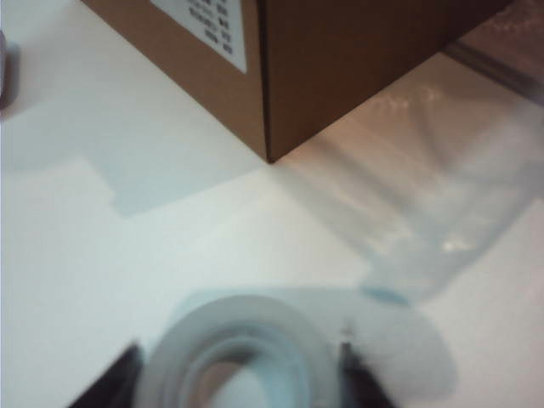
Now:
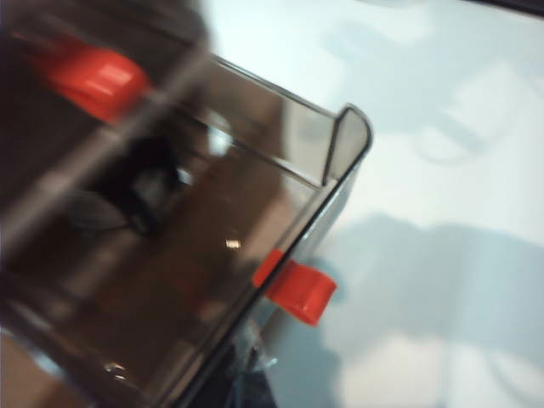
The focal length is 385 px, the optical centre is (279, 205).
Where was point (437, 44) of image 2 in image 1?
out of view
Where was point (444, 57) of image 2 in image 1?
out of view
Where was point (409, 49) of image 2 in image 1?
out of view
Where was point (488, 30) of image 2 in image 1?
out of view
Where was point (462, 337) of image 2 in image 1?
out of view
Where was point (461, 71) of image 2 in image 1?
out of view
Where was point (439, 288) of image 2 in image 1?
out of view
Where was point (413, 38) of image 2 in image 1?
out of view
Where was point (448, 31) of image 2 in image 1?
out of view
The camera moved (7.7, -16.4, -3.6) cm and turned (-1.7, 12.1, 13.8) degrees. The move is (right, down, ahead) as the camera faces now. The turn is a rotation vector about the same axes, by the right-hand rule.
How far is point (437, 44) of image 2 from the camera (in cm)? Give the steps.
Match in image 1: out of view, so can't triangulate
Estimated depth ≈ 39.7 cm
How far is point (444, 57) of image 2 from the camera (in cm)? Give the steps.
Match in image 1: out of view, so can't triangulate
Estimated depth ≈ 38.7 cm
